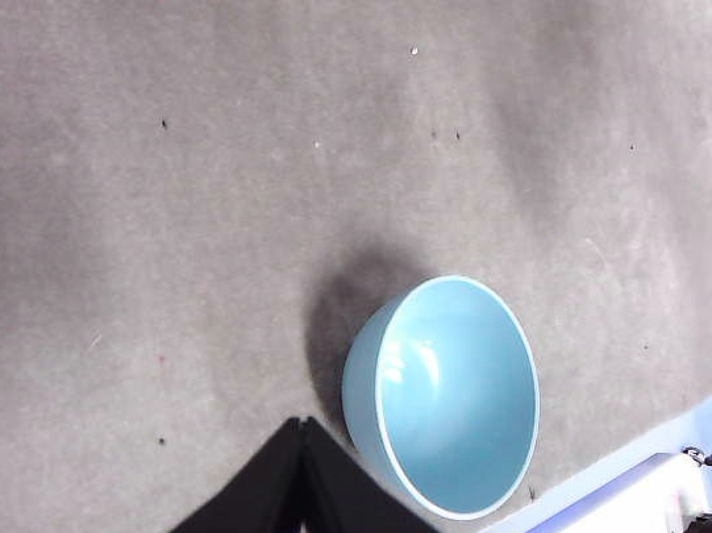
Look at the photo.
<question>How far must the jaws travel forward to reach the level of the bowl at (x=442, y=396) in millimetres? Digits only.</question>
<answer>209</answer>
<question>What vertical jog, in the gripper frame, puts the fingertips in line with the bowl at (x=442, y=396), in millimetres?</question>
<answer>down 97</answer>
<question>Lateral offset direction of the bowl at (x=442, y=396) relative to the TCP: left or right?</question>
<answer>right</answer>
